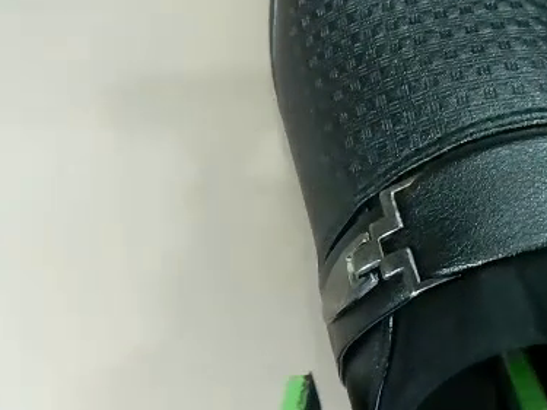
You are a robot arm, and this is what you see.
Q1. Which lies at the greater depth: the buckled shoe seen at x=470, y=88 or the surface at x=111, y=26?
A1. the surface at x=111, y=26

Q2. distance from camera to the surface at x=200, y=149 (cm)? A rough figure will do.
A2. 18 centimeters

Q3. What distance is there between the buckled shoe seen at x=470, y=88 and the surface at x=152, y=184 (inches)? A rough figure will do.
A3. 5 inches

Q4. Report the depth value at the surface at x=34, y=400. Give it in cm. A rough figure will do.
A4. 20 centimeters

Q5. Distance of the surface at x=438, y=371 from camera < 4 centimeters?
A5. nope

